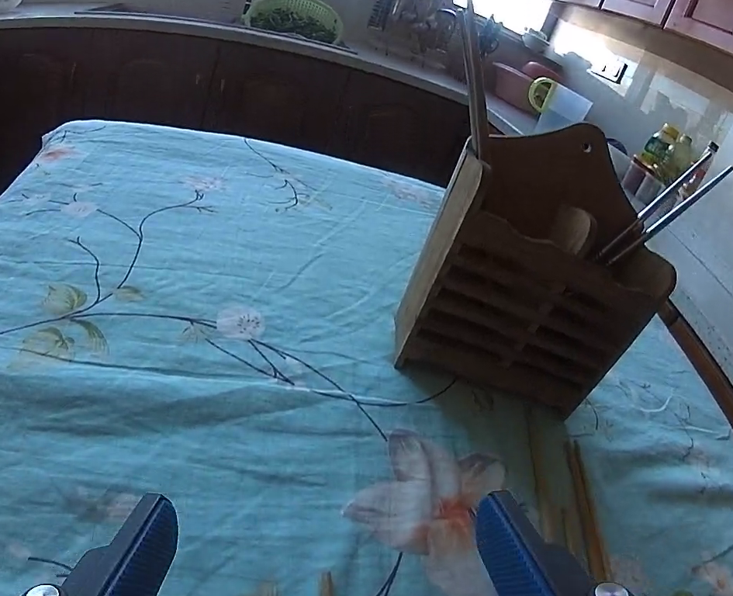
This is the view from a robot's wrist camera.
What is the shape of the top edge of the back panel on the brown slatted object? The top edge is curved, rising to a rounded peak.
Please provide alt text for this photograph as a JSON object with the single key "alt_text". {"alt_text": "A brown wooden holder containing utensils stands on a table covered with a light blue floral cloth, with a kitchen counter in the background."}
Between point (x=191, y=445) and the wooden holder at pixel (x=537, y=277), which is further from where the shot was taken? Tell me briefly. I think the wooden holder at pixel (x=537, y=277).
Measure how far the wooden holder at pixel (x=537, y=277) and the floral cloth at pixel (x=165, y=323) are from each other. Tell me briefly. Just about 9.0 inches.
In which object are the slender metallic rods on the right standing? In the wooden holder
